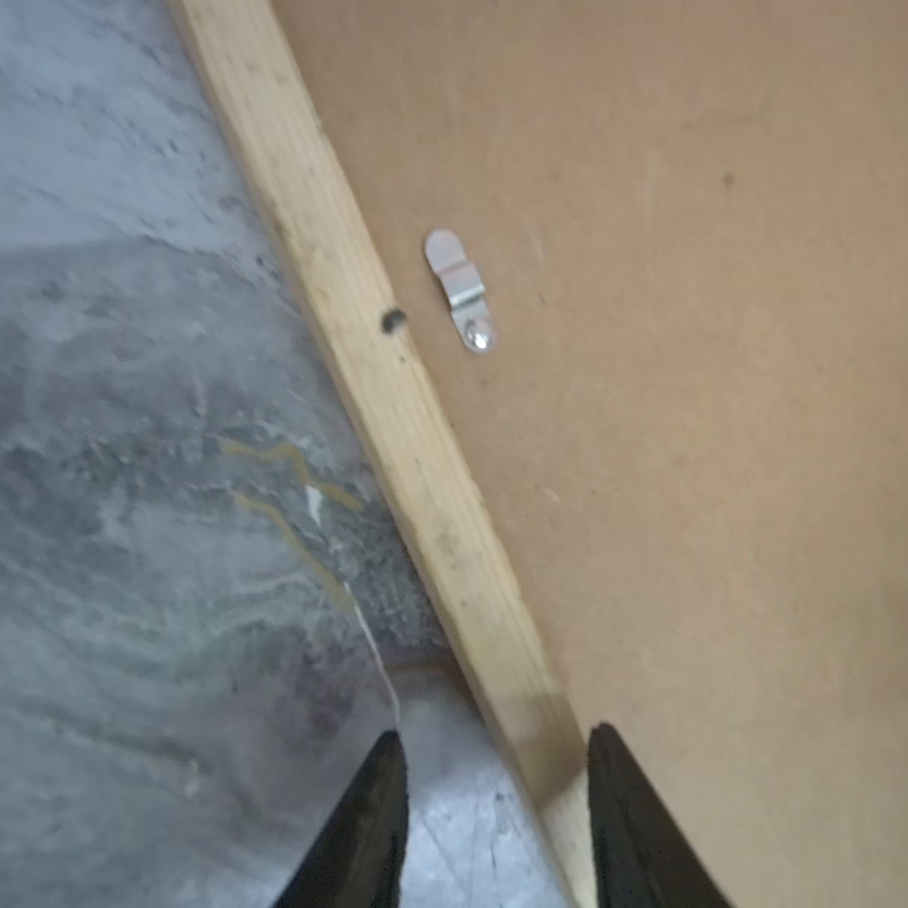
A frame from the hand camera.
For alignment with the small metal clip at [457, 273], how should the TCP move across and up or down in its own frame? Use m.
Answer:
left 0.006 metres, then up 0.074 metres
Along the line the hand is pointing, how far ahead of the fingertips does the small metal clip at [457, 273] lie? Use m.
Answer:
approx. 0.046 metres
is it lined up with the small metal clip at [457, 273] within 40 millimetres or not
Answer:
no
